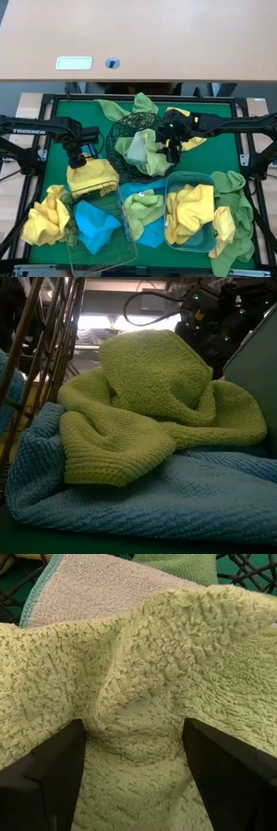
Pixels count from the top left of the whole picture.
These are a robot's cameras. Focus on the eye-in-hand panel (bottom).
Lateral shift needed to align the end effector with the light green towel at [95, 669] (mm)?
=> For the light green towel at [95, 669]: 16 mm left.
